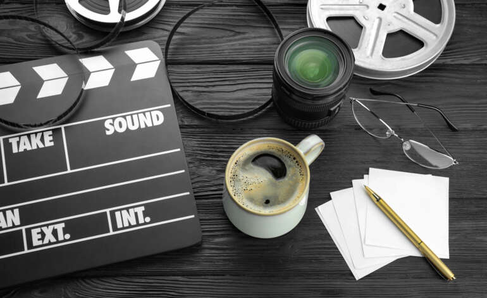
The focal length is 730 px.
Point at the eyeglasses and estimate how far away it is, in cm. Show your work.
Location: (386, 130)
Edge pixels: (350, 98), (457, 163)
Span in pixels = √((457 - 350)² + (163 - 98)²) = 125 px
Actual span ≈ 14.2 cm
Distance from the camera = focal length · actual span / span in pixels = 730 · 14.2 / 125 = 82.9 cm
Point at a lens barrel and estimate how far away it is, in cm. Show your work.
Location: (311, 77)
Edge pixels: (298, 127), (322, 29)
Span in pixels = √((322 - 298)² + (127 - 29)²) = 101 px
Actual span ≈ 10.6 cm
Distance from the camera = focal length · actual span / span in pixels = 730 · 10.6 / 101 = 76.6 cm
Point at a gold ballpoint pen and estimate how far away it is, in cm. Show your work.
Location: (411, 236)
Edge pixels: (364, 185), (453, 279)
Span in pixels = √((453 - 364)² + (279 - 185)²) = 129 px
Actual span ≈ 13.7 cm
Distance from the camera = focal length · actual span / span in pixels = 730 · 13.7 / 129 = 77.5 cm
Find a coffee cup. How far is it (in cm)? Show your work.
Location: (269, 185)
Edge pixels: (240, 229), (311, 134)
Span in pixels = √((311 - 240)² + (229 - 134)²) = 119 px
Actual span ≈ 12.2 cm
Distance from the camera = focal length · actual span / span in pixels = 730 · 12.2 / 119 = 74.8 cm
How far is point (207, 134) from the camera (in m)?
0.821
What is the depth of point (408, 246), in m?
0.780
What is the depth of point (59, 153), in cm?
79.5
